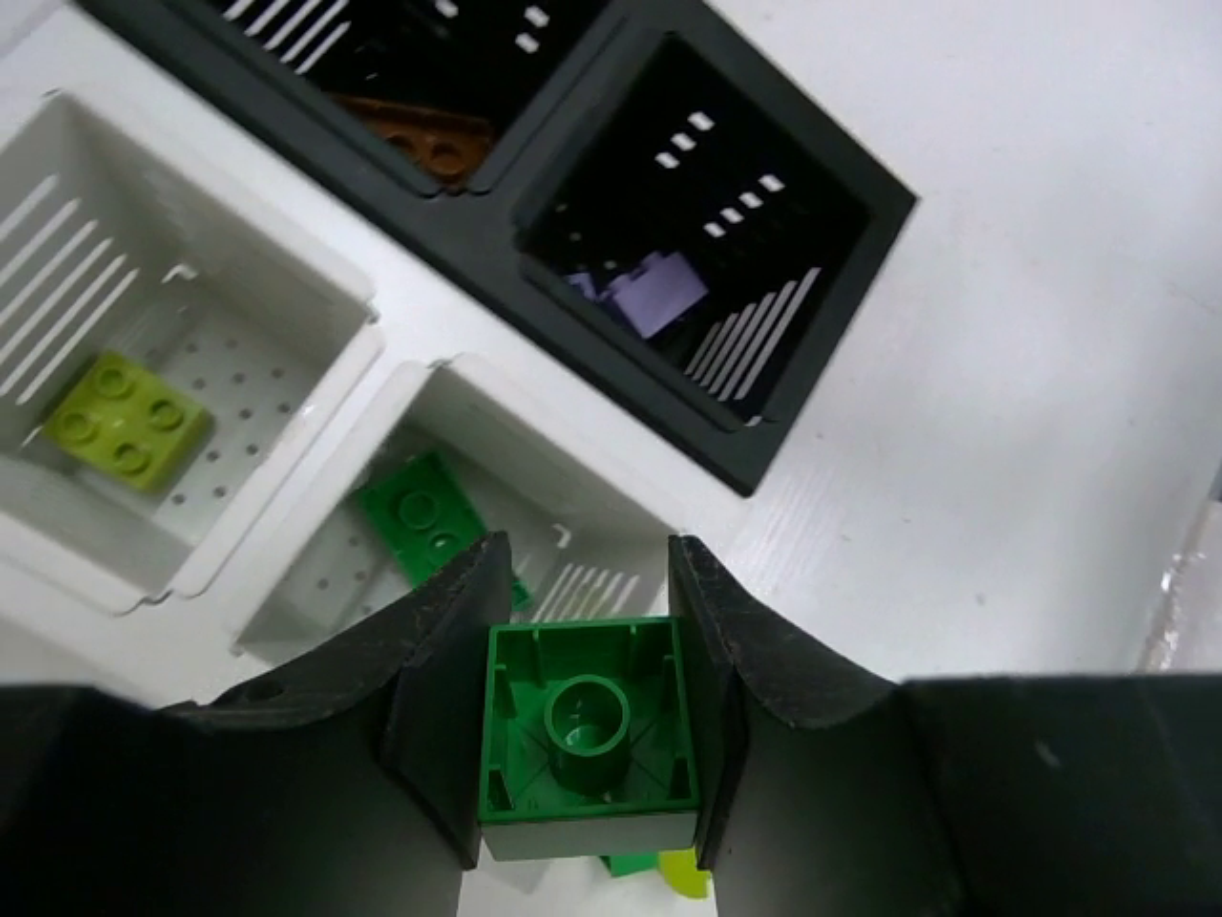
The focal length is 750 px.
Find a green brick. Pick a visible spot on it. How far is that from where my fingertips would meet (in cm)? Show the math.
Where the fingertips would meet: at (587, 550), depth ≈ 14.9 cm
Green brick: at (121, 421), depth ≈ 22.1 cm
Forward = object depth − fingertip depth = 22.1 − 14.9 = 7.2 cm
Right of the fingertips ≈ -14.2 cm
Down from the fingertips ≈ -3.1 cm
Total distance = √(forward² + right² + down²) = √(7.2² + (-14.2)² + (-3.1)²) = 16.2 cm
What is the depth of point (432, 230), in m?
0.17
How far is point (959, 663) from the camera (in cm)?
37.1
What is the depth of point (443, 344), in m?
0.17
